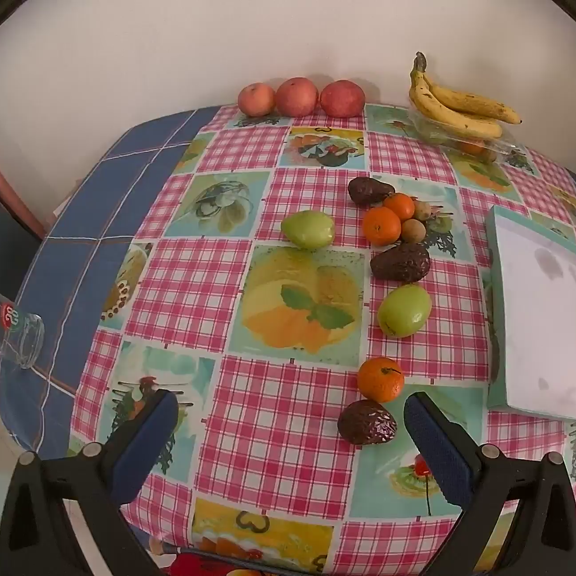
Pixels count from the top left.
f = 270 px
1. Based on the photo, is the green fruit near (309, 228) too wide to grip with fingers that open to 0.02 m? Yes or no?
Yes.
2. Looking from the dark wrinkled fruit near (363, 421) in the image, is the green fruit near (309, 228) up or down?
Up.
